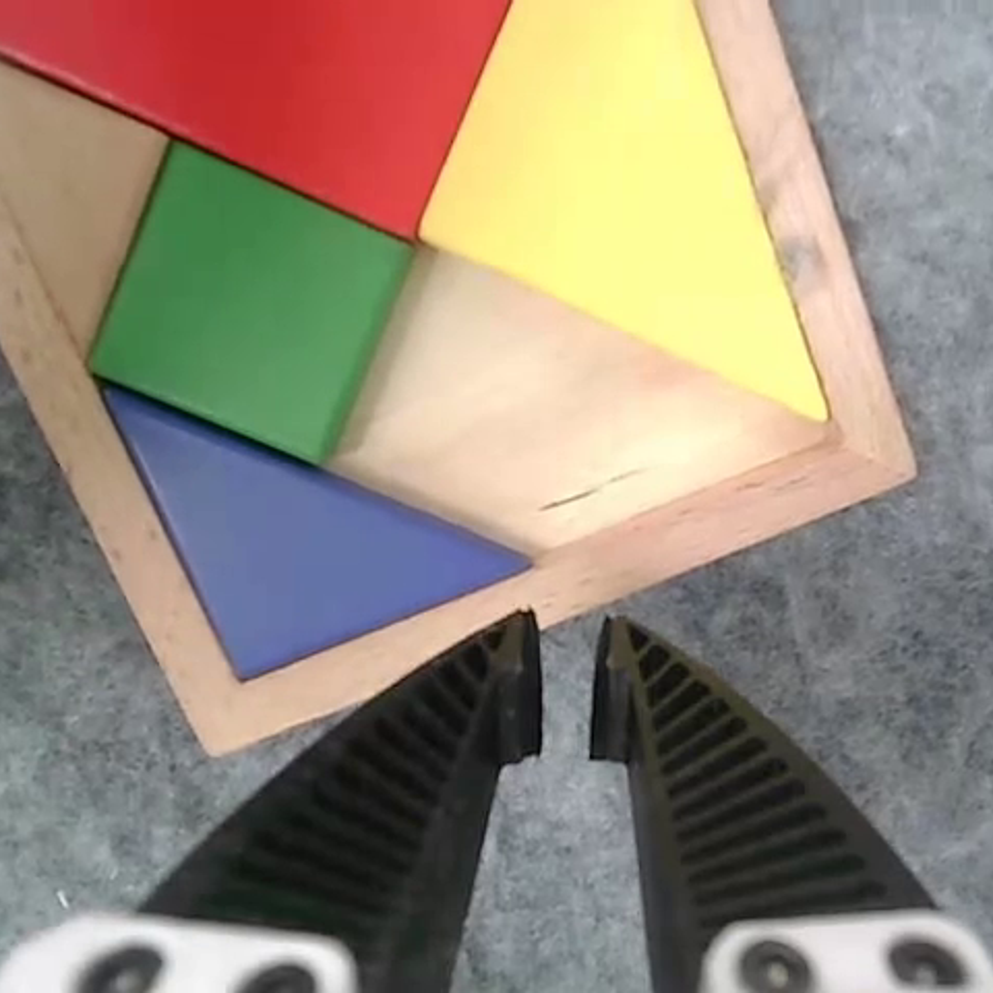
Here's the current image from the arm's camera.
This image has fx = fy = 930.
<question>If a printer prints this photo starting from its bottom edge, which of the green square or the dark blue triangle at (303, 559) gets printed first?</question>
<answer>the dark blue triangle</answer>
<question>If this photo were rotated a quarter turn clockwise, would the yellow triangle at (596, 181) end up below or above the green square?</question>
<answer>below</answer>
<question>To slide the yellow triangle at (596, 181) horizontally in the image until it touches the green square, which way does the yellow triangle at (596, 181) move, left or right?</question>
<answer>left</answer>
